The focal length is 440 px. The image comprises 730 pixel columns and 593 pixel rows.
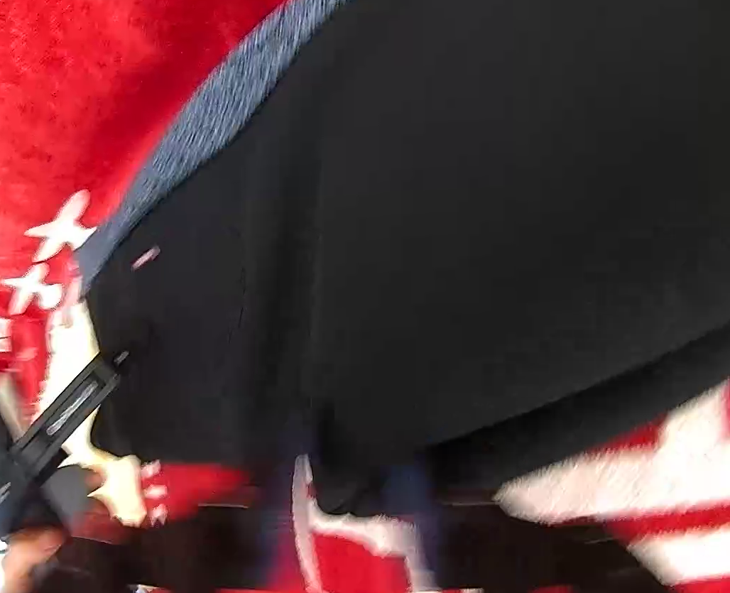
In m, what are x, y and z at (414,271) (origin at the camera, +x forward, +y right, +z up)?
(0.125, 0.014, 0.007)

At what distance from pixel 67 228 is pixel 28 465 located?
32.7 cm

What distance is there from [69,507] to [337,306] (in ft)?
0.675

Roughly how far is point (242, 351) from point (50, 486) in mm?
150

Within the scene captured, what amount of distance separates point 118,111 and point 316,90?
203mm

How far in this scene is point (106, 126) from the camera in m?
0.273

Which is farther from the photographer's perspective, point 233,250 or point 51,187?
point 51,187

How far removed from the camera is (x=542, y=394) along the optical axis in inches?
4.17

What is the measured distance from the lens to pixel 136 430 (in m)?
0.260

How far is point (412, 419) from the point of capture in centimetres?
12.7

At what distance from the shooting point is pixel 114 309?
269 millimetres

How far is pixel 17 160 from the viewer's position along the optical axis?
26.7 centimetres

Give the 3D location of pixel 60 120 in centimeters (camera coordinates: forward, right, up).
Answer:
(24.5, -22.3, 13.1)

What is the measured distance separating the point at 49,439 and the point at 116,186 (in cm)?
22.9

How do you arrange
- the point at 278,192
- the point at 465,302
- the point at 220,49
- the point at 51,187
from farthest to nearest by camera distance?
the point at 51,187
the point at 220,49
the point at 278,192
the point at 465,302

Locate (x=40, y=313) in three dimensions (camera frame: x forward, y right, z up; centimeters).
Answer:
(53.3, -49.2, -2.6)

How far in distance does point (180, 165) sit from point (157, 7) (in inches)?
3.88

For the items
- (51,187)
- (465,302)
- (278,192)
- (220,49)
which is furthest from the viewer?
(51,187)

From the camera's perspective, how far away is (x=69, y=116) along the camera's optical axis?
245 mm

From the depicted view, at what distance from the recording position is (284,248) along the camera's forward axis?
0.533 ft

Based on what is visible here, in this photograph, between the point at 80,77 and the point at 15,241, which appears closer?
the point at 80,77

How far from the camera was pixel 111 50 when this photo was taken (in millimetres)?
201
